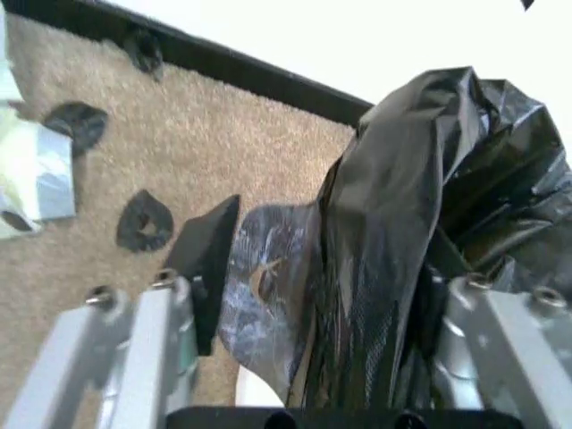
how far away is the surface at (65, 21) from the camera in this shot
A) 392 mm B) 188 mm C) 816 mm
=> A)
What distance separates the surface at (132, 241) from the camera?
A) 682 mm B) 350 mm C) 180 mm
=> B)
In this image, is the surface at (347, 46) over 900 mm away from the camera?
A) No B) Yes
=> A)
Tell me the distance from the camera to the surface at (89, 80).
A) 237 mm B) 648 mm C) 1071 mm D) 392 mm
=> D)
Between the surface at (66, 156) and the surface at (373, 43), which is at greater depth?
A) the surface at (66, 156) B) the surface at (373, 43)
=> B)
